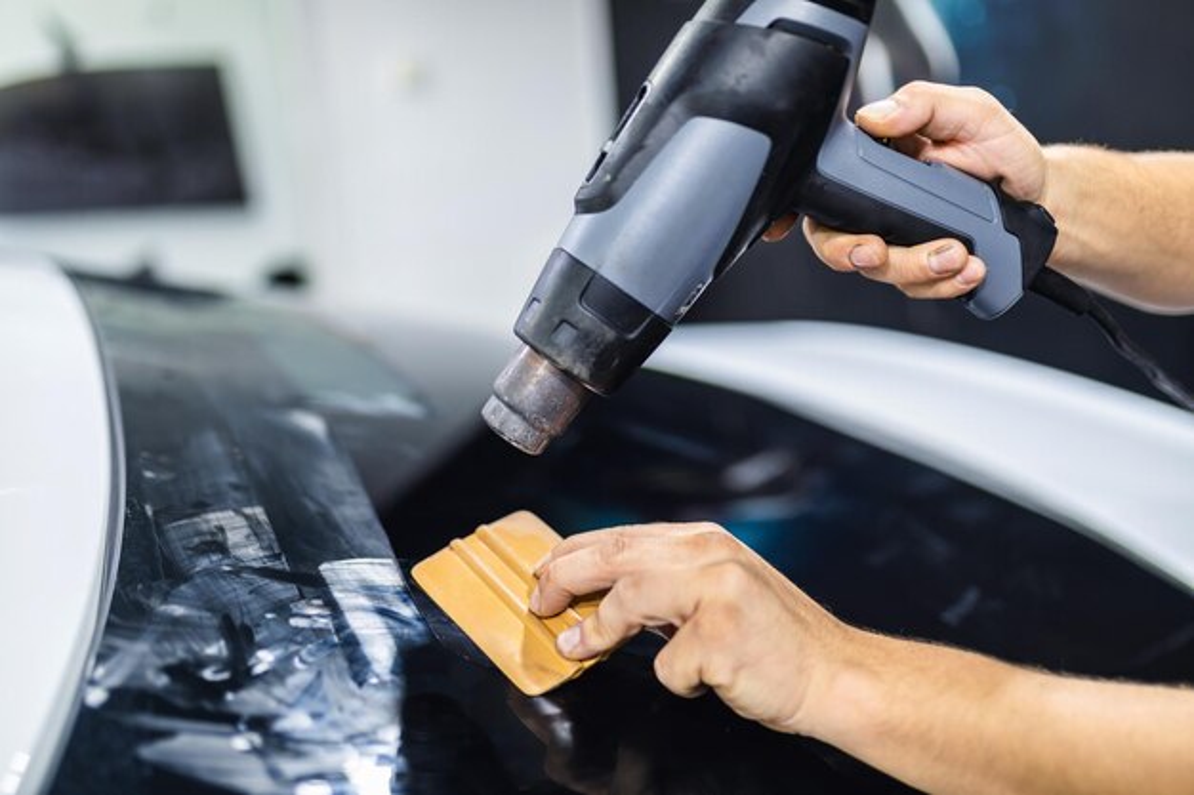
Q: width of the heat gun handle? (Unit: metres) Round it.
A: The width across the heat gun handle works out to 0.05 m.
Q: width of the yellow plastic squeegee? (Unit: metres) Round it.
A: The width across the yellow plastic squeegee works out to 0.09 m.
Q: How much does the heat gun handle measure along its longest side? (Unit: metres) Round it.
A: The maximum extent of the heat gun handle is roughly 0.14 m.
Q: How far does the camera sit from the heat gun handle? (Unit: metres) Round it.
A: The heat gun handle appears at a camera distance of 0.89 m.
